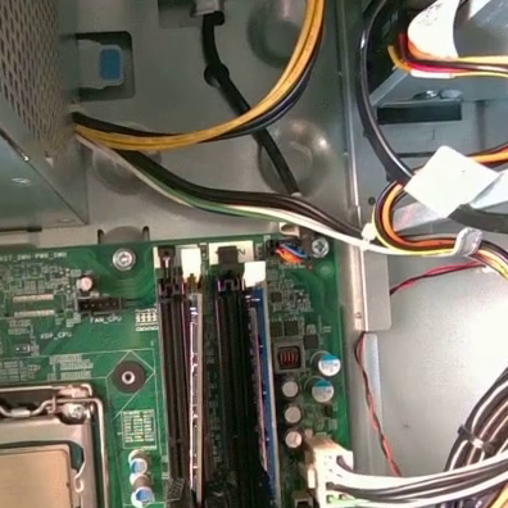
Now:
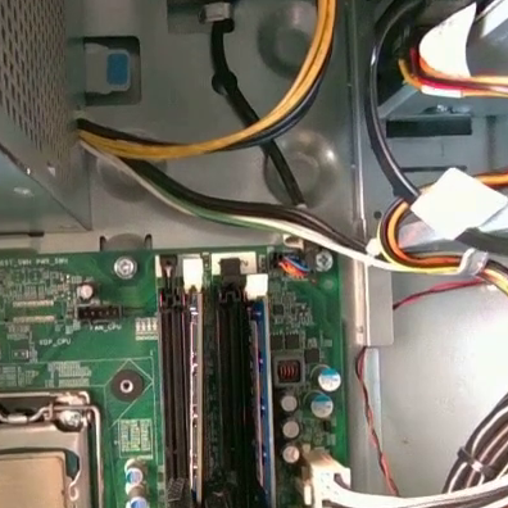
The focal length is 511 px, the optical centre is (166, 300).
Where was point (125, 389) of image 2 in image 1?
[126, 380]
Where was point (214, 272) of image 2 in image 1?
[212, 262]
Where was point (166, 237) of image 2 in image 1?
[163, 229]
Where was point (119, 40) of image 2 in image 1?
[111, 35]
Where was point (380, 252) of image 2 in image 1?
[375, 236]
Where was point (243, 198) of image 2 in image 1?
[238, 187]
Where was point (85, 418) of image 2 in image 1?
[88, 410]
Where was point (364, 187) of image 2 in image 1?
[358, 174]
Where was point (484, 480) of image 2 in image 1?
[484, 456]
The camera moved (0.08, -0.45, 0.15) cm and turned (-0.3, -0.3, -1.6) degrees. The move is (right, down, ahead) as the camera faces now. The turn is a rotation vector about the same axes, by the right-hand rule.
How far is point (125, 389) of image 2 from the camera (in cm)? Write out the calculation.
Same point in image 1: (126, 380)
Lens distortion: small
With the camera's turn undone = (126, 380) rotated by (0.3, 0.3, 1.6) degrees = (127, 376)
Disparity in y = 376 − 389 = -13 px
Pixels from centre = 376 − 300 = 76 px
Depth = (focal length × move down − pixels from centre × move ahead) ÷ disparity = (511 × (-0.45) − 76 × 0.15) ÷ (-13) = (-229.95 − 11.4) ÷ (-13) = -241.35 ÷ (-13) = 18.6 cm
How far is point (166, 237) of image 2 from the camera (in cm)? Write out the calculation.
Same point in image 1: (163, 229)
Lens distortion: small
With the camera's turn undone = (163, 229) rotated by (0.3, 0.3, 1.6) degrees = (168, 226)
Disparity in y = 226 − 237 = -11 px
Pixels from centre = 226 − 300 = -74 px
Depth = (focal length × move down − pixels from centre × move ahead) ÷ disparity = (511 × (-0.45) − (-74) × 0.15) ÷ (-11) = (-229.95 − (-11.1)) ÷ (-11) = -218.85 ÷ (-11) = 19.9 cm
